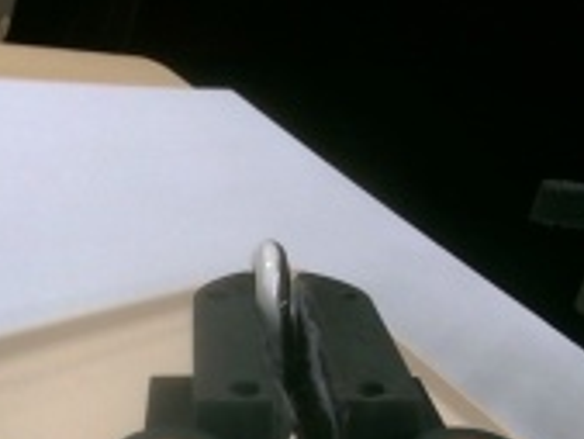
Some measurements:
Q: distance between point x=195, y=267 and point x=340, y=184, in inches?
Around 9.8 in, point to point.
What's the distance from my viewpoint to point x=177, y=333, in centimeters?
34.9 cm.
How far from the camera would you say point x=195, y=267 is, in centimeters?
It's roughly 41.4 cm from the lens.
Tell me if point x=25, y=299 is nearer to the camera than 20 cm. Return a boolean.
False
